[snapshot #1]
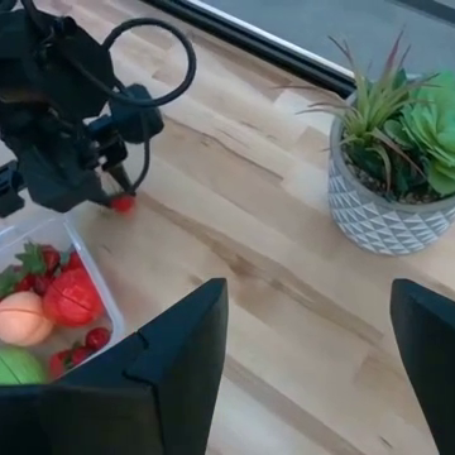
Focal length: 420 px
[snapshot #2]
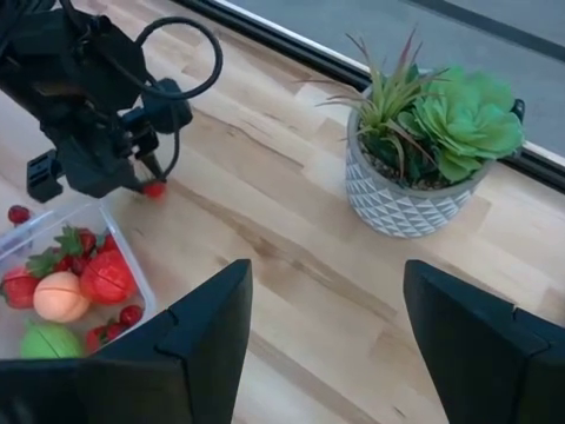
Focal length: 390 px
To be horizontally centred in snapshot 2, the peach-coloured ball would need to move right.
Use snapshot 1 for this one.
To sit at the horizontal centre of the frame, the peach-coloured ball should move right.
